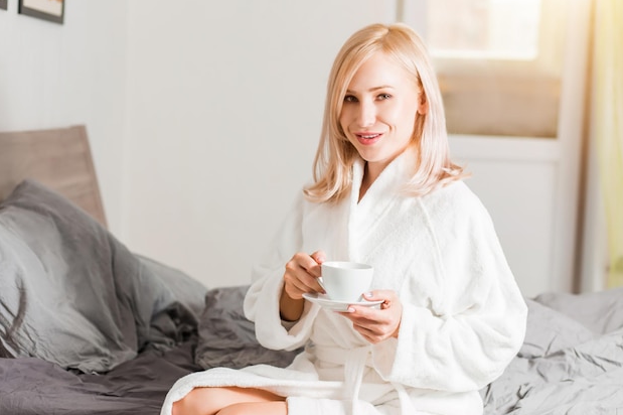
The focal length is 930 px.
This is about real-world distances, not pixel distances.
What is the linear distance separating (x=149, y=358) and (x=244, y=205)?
1.85 metres

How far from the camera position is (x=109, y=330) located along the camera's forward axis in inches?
94.9

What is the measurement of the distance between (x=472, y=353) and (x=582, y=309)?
3.76 ft

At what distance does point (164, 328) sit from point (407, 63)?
1109 mm

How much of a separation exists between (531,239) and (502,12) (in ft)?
3.39

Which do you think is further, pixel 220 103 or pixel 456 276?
pixel 220 103

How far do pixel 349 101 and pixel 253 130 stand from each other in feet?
7.28

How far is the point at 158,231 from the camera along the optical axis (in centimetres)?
424

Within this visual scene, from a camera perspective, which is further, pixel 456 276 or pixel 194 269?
pixel 194 269

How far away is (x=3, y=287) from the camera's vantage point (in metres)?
2.14

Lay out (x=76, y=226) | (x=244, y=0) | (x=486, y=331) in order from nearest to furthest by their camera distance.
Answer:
1. (x=486, y=331)
2. (x=76, y=226)
3. (x=244, y=0)

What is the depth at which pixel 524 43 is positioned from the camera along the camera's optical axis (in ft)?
13.8

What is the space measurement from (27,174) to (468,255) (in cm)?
150

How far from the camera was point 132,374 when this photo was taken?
227 cm

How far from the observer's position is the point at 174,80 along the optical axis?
4163 mm

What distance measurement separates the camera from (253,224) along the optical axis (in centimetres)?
421

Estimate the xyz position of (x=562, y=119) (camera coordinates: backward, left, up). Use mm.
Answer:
(-4176, -1125, 395)

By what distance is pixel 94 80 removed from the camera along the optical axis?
3.65 meters

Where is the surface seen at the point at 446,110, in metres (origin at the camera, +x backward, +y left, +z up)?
(-4.26, -0.62, 0.44)

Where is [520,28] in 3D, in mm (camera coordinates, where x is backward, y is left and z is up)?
(-4211, -947, 809)

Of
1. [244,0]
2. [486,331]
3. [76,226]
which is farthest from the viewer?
[244,0]

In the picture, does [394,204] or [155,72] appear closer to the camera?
[394,204]

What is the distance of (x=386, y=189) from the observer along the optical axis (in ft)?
6.46
